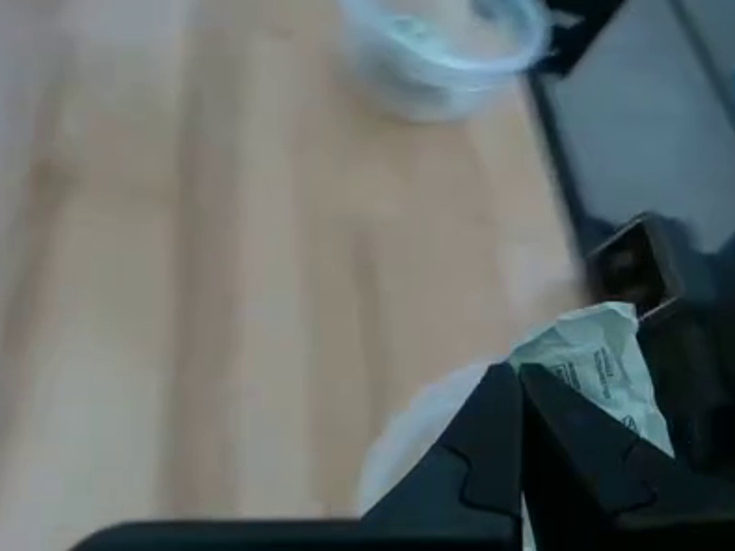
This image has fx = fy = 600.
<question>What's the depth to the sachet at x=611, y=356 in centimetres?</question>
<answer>10.8</answer>
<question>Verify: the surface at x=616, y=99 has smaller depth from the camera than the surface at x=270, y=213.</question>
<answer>no</answer>
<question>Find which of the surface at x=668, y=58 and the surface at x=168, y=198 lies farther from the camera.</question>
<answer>surface at x=668, y=58</answer>
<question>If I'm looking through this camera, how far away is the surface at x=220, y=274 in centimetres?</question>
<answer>23.2</answer>
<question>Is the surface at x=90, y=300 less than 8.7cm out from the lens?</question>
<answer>no</answer>
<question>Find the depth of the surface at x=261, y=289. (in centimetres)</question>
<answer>23.3</answer>
